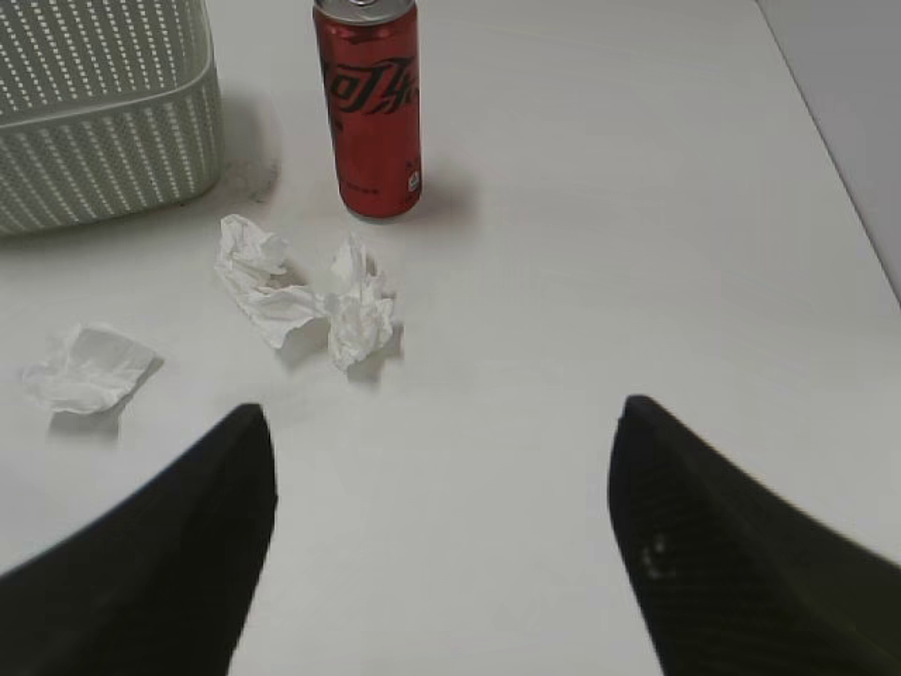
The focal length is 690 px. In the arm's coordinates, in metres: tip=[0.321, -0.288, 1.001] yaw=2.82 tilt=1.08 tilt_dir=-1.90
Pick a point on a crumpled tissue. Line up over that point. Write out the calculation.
Crumpled tissue: pixel (86, 368)
Spot straight below the gripper: below the picture
Gap right in the picture ≈ -0.192 m
Gap up in the picture ≈ 0.162 m
Picture right, in the arm's axes = (cos(yaw), sin(yaw)) = (cos(2.82), sin(2.82)) = (-0.949, 0.316)
Picture up, in the arm's axes = (-sin(yaw), cos(yaw)) = (-0.316, -0.949)
Move = gap right × picture right + gap up × picture up = -0.192 × (-0.949, 0.316) + 0.162 × (-0.316, -0.949) = (0.131, -0.214) m
New position = tip + move = (0.321, -0.288) + (0.131, -0.214) = (0.452, -0.502) m
Distance to move = √(0.131² + (-0.214)²) = 0.251 m
Lined up to begin with (within 0.02 m)? 0.251 ≥ 0.02, so no
